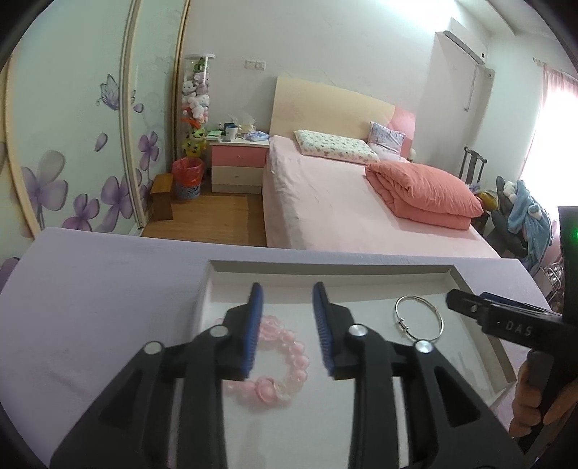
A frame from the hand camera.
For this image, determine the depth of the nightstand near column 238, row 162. 167.0 centimeters.
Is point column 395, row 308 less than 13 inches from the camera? Yes.
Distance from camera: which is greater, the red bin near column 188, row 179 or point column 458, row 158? Point column 458, row 158.
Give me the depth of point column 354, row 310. 21.7 centimeters.
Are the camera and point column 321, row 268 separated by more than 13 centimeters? Yes.
